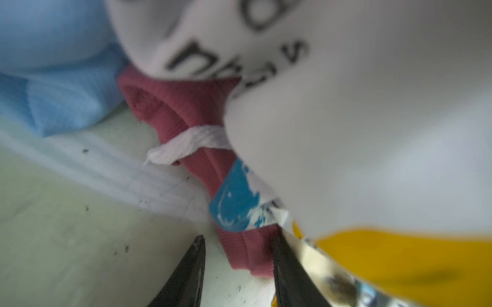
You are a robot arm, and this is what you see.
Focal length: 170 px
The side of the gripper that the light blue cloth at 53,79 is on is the left.
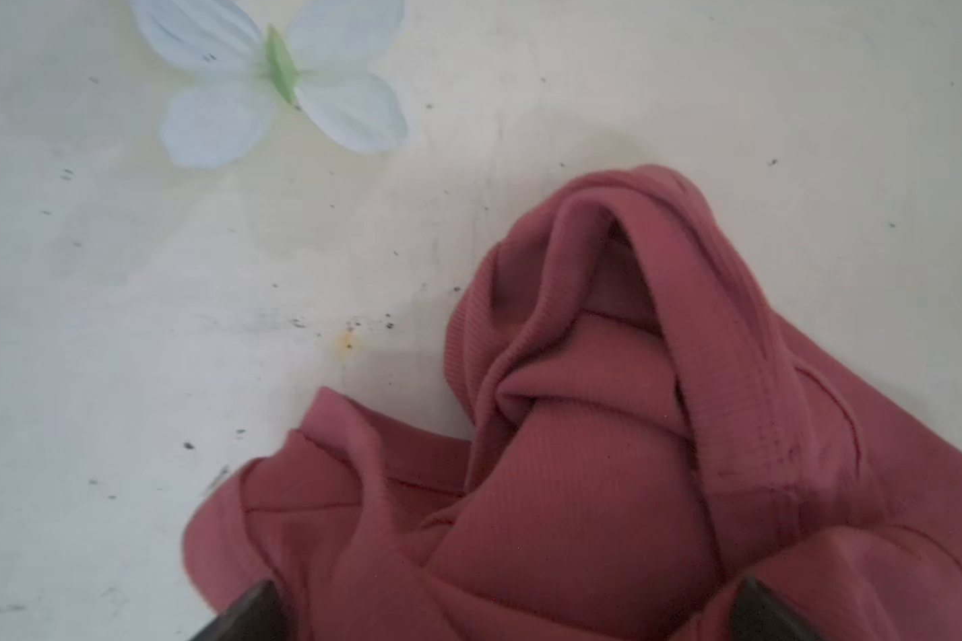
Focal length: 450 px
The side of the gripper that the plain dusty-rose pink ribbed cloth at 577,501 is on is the right.
